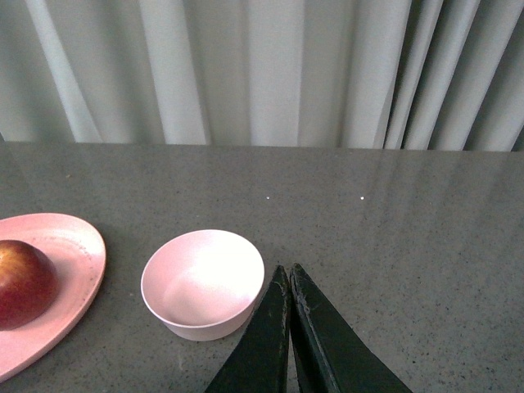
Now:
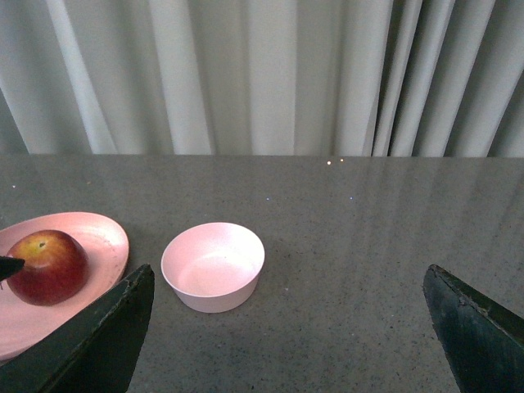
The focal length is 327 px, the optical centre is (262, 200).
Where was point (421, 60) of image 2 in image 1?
[446, 40]
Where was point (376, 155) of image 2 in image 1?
[388, 147]
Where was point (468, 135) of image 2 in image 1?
[492, 127]
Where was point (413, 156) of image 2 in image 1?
[430, 149]
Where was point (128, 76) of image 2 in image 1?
[112, 55]
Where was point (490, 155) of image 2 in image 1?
[514, 150]
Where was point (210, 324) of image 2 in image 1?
[199, 356]
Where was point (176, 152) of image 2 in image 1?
[167, 141]
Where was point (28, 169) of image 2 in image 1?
[2, 159]
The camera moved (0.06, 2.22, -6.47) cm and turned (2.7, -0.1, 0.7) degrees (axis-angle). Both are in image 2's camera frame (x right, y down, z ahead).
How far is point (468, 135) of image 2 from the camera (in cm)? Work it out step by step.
In image 1: (492, 127)
Lens distortion: small
Without the rotation = (492, 127) rotated by (-2.7, 0.1, -0.7) degrees = (490, 140)
Parallax in x = 490 - 468 = 22 px
Pixels from centre = 490 - 262 = 228 px
Depth = (focal length × move right - pixels from centre × move ahead) / parallax = (327 × 0.06 - 228 × (-6.47)) / 22 = (19.62 - (-1475.16)) / 22 = 1494.78 / 22 = 67.9 cm
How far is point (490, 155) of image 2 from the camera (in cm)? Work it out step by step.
In image 1: (514, 150)
Lens distortion: small
Without the rotation = (514, 150) rotated by (-2.7, 0.1, -0.7) degrees = (513, 163)
Parallax in x = 513 - 490 = 23 px
Pixels from centre = 513 - 262 = 251 px
Depth = (focal length × move right - pixels from centre × move ahead) / parallax = (327 × 0.06 - 251 × (-6.47)) / 23 = (19.62 - (-1623.97)) / 23 = 1643.59 / 23 = 71.5 cm
